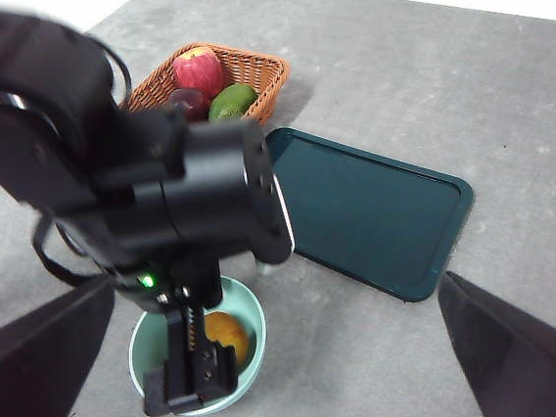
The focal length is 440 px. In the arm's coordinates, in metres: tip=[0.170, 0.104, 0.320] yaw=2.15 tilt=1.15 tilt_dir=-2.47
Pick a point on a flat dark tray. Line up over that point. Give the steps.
Flat dark tray: at (366, 209)
Spot straight below the gripper: below the image
Gap right in the image: about 0.045 m
Gap up in the image: about 0.260 m
Image right, in the arm's axes = (cos(yaw), sin(yaw)) = (cos(2.15), sin(2.15)) = (-0.547, 0.837)
Image up, in the arm's axes = (-sin(yaw), cos(yaw)) = (-0.837, -0.547)
Move = gap right * image right + gap up * image up = 0.045 * (-0.547, 0.837) + 0.260 * (-0.837, -0.547) = (-0.242, -0.105) m
Target = tip + move = (0.170, 0.104) + (-0.242, -0.105) = (-0.072, -0.001) m
Length of the move = sqrt((-0.242)^2 + (-0.105)^2) = 0.264 m
Lined up to begin with (within 0.02 m)? 0.264 >= 0.02, so no
